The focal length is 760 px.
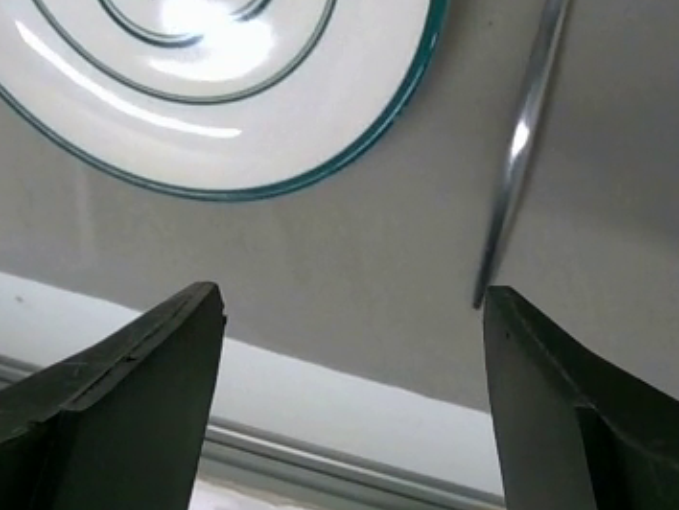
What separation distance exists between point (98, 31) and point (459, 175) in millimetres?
132

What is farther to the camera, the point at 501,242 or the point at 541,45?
the point at 501,242

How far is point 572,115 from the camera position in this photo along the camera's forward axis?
225 millimetres

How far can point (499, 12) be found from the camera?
214 millimetres

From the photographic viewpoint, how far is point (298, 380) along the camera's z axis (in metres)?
0.35

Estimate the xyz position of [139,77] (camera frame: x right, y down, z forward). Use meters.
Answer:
(-0.070, -0.062, 0.262)

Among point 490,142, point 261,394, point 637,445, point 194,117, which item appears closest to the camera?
point 637,445

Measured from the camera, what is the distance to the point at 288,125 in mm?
250

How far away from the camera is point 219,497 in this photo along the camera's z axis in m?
0.41

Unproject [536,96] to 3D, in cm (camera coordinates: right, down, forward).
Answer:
(6.0, -4.9, 22.5)

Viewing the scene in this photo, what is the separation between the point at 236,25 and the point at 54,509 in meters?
0.19

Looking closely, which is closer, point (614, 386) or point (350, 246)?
point (614, 386)

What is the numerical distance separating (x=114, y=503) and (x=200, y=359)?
0.04m

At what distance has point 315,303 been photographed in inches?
11.59

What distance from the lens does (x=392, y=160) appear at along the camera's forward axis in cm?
25.3

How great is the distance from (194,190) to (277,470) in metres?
0.18

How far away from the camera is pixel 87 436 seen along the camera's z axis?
0.09m
